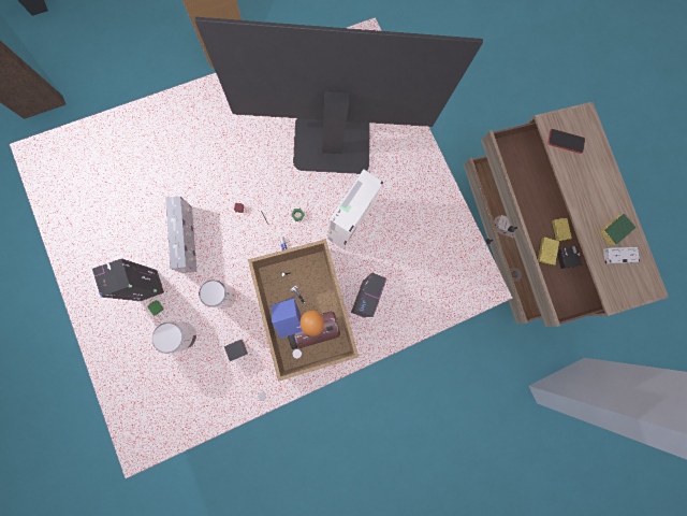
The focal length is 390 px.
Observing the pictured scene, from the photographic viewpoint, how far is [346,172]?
1.137 m

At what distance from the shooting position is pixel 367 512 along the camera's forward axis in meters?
1.754

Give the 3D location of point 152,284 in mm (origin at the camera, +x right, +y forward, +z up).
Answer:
(-482, 998, -66)

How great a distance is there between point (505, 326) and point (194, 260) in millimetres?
1506

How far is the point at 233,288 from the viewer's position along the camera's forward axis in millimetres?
1062

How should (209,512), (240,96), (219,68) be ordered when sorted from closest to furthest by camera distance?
(219,68) → (240,96) → (209,512)

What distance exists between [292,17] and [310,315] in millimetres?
1849

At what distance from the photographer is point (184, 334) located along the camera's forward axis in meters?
0.945

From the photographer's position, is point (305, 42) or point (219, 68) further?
point (219, 68)

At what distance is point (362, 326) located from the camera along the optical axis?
1.080 m

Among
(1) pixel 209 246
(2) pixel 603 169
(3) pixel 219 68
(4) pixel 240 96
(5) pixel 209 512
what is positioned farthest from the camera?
(5) pixel 209 512

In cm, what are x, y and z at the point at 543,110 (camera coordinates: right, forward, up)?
(107.9, 212.7, 79.5)

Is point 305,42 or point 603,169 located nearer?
point 305,42

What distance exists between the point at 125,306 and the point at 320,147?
2.253 feet

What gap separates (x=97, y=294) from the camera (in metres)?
1.045

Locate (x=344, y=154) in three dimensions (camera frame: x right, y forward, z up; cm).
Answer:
(0.2, 114.3, 30.0)

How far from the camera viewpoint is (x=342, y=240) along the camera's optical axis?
100.9cm

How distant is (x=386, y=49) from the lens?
2.428 feet

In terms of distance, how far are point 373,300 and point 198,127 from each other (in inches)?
28.24

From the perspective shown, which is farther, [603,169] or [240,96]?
[603,169]

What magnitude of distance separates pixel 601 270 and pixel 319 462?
55.88 inches

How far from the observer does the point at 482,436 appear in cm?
183.8

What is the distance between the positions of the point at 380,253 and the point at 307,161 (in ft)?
1.098
